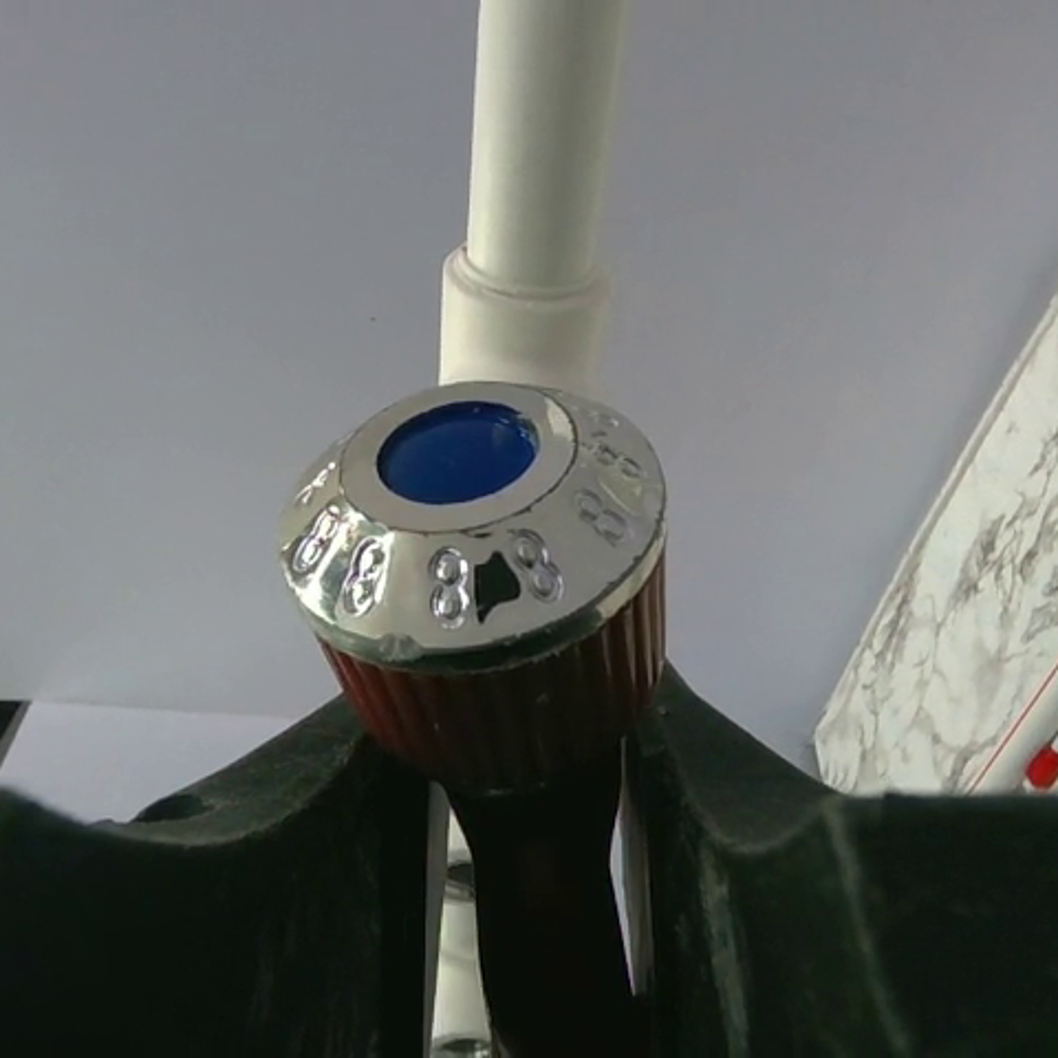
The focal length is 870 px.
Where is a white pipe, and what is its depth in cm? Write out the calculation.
Location: (525, 285)
Endpoints: (470, 186), (600, 196)
Size in pixels = sqrt((600 - 470)**2 + (196 - 186)**2) = 130 px
Real size ~ 2.4 cm
Depth = focal length * real size / size in pixels = 870 * 2.4 / 130 = 16.1 cm
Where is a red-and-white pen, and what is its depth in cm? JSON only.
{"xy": [1043, 770], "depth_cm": 57.1}
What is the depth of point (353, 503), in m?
0.091
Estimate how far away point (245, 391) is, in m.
0.675
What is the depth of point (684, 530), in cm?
81.6
